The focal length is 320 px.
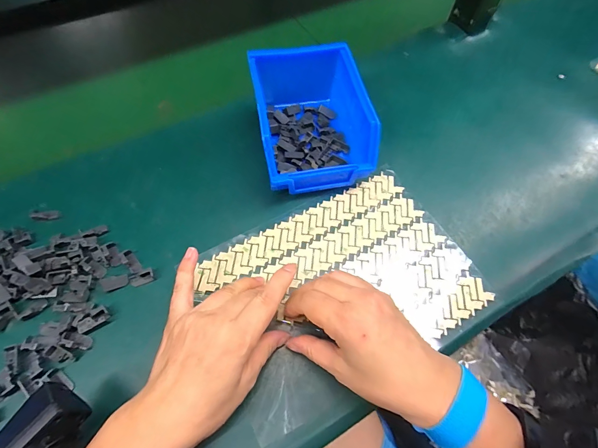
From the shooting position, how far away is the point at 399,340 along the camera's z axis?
21.5cm

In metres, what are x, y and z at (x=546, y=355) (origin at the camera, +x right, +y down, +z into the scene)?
(0.422, 0.225, 0.553)

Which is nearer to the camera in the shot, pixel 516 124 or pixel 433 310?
pixel 433 310

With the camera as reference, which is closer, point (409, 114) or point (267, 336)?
point (267, 336)

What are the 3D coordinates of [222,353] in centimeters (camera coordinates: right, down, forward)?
(-5.0, 8.4, 21.1)

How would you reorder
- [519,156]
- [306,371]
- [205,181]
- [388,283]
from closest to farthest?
[306,371], [388,283], [205,181], [519,156]

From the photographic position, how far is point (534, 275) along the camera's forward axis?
312 mm

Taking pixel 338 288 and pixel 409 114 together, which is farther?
pixel 409 114

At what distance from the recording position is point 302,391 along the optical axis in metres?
0.260

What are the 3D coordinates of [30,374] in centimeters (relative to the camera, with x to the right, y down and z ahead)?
(-21.1, 11.9, 25.5)

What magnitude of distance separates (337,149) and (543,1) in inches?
20.20

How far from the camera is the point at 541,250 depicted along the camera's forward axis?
324 millimetres

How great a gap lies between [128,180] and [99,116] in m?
0.101

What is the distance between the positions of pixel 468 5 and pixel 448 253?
36.8 centimetres

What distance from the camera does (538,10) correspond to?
0.536 meters

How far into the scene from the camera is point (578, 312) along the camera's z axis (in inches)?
18.80

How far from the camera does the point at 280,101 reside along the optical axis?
388 millimetres

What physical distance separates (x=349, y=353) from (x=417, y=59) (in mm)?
415

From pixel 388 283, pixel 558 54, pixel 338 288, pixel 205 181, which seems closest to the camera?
pixel 338 288

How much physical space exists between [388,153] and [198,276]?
9.65 inches

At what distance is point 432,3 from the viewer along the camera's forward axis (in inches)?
19.69

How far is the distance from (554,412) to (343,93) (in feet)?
2.135

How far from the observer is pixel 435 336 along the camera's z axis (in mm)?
278
